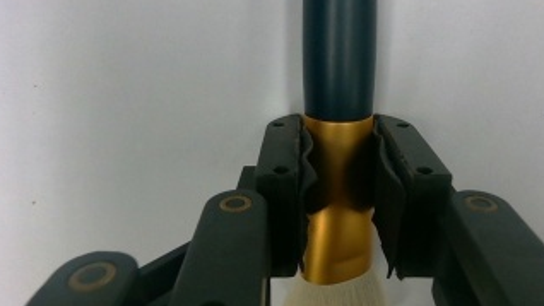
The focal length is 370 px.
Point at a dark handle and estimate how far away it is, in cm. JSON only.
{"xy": [339, 35], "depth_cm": 7.9}
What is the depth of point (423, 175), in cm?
7.4
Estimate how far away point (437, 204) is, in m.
0.076
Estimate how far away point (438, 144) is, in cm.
10.4
